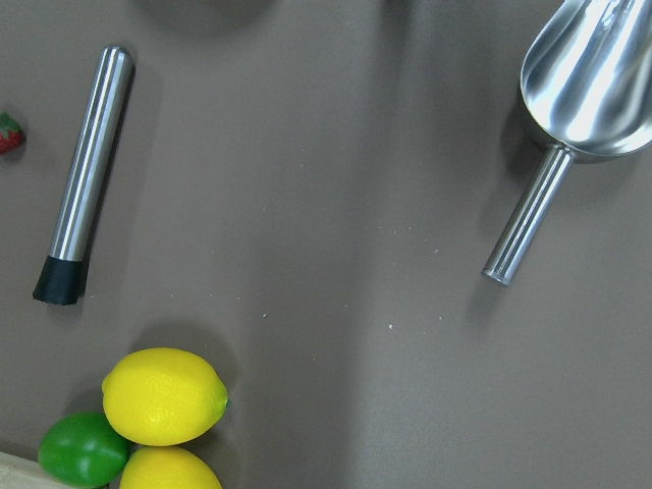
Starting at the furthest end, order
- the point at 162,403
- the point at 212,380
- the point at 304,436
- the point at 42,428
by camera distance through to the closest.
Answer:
the point at 42,428
the point at 304,436
the point at 212,380
the point at 162,403

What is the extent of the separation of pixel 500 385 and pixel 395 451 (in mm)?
91

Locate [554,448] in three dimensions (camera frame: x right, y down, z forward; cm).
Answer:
(16.2, 14.7, 33.5)

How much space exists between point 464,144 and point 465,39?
77 millimetres

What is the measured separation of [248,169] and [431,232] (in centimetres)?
14.9

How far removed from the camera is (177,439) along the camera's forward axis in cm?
32.4

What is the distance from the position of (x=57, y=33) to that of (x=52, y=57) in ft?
0.07

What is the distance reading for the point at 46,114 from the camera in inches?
15.39

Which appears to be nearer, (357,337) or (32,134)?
(357,337)

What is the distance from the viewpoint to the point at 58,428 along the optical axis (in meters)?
0.34

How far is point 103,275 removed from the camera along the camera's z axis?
1.258 ft

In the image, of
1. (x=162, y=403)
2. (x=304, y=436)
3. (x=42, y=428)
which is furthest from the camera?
(x=42, y=428)

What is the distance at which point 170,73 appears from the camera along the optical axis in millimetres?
377

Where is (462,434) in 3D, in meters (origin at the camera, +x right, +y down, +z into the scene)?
(0.098, 0.140, 0.344)

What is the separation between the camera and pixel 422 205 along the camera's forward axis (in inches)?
13.72

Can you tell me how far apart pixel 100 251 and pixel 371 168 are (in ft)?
0.75

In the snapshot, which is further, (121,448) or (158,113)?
(158,113)

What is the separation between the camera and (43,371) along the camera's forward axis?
15.36 inches

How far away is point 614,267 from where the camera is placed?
1.083 ft

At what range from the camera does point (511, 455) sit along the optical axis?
339 millimetres

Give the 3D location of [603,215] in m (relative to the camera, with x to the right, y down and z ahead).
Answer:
(0.195, -0.019, 0.331)

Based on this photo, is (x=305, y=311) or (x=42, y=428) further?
(x=42, y=428)

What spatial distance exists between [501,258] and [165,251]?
252 mm
